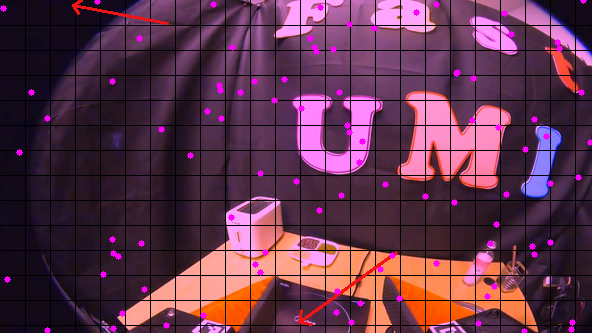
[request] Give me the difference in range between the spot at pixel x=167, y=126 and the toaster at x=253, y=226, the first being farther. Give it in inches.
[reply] 3.9
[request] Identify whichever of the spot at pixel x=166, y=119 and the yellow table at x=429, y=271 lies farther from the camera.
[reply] spot at pixel x=166, y=119
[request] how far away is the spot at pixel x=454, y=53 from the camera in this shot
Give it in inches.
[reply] 18.5
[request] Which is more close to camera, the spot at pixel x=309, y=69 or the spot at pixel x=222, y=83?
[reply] spot at pixel x=309, y=69
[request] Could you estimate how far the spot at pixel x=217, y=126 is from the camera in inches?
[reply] 34.0
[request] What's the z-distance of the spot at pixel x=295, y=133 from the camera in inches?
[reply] 30.2
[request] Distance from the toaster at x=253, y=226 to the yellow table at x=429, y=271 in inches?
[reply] 24.6
